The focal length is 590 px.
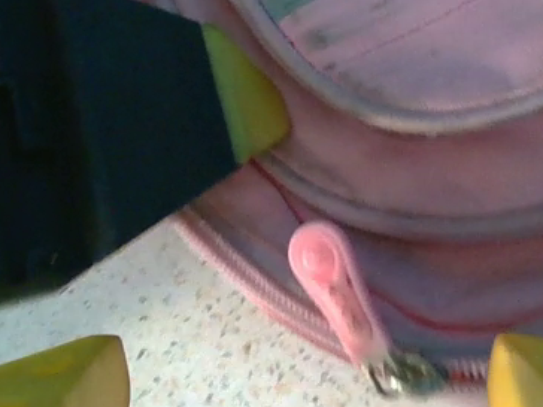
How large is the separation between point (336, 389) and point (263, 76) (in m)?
0.131

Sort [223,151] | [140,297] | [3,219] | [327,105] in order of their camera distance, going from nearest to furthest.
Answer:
[3,219], [223,151], [327,105], [140,297]

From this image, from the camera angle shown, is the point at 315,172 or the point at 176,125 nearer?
the point at 176,125

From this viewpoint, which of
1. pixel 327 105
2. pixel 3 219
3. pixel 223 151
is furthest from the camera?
pixel 327 105

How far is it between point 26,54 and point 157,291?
158 millimetres

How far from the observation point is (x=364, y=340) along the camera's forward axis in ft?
0.420

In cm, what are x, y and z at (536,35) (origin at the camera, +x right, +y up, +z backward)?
(6.3, 4.0, -13.3)

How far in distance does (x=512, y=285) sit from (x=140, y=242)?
167 mm

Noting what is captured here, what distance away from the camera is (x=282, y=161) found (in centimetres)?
15.6

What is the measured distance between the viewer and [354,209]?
151mm

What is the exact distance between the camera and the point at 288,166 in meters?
0.156

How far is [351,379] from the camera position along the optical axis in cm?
22.4

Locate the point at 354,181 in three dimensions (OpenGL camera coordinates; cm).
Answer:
(2.2, 0.6, -15.2)

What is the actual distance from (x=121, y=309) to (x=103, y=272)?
1.9 centimetres

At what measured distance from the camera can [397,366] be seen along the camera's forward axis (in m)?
0.131

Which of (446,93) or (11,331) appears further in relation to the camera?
(11,331)

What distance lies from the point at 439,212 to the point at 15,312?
21.1 centimetres

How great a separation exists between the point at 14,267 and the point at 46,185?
1.6 centimetres

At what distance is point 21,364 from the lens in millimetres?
85

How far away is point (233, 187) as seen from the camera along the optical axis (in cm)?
15.1

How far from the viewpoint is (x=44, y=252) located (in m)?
0.109

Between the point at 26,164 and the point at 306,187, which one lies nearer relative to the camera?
the point at 26,164

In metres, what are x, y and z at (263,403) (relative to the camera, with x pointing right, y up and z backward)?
(-0.003, -0.077, -0.234)
